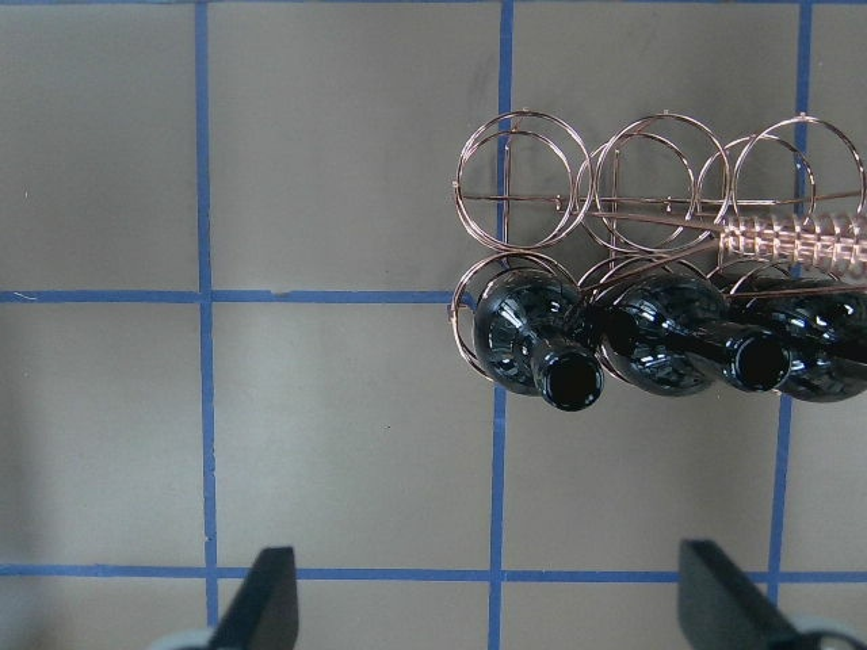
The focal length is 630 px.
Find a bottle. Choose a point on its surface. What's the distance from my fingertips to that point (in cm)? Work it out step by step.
Where the fingertips would meet: pixel (482, 551), depth ≈ 16.0 cm
Bottle: pixel (564, 364), depth ≈ 26.6 cm
Forward = object depth - fingertip depth = 26.6 - 16.0 = 10.6 cm
Right of the fingertips ≈ 4.2 cm
Down from the fingertips ≈ -4.1 cm
Distance = √(forward² + right² + down²) = √(10.6² + 4.2² + (-4.1)²) = 12.1 cm
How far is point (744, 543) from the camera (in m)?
0.54
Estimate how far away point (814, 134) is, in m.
0.50
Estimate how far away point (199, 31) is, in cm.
49.8
